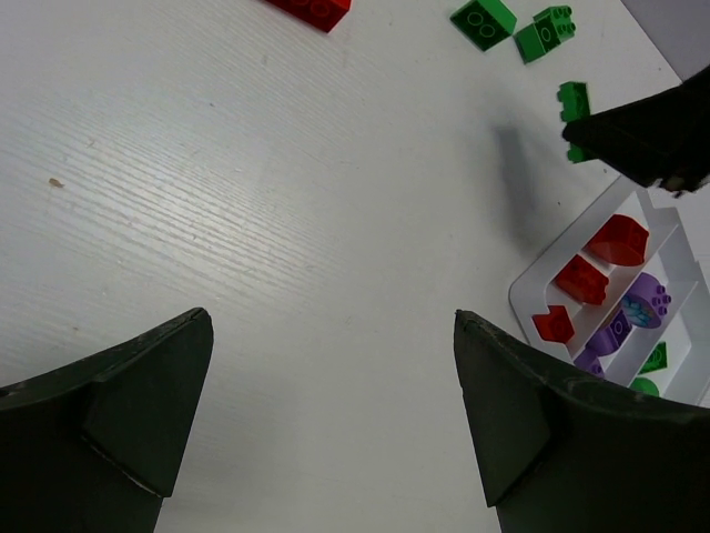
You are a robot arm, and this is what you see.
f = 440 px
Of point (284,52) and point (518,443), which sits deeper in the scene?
point (284,52)
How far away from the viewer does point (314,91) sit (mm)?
314 millimeters
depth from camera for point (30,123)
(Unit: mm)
229 millimeters
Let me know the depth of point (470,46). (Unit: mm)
395 millimeters
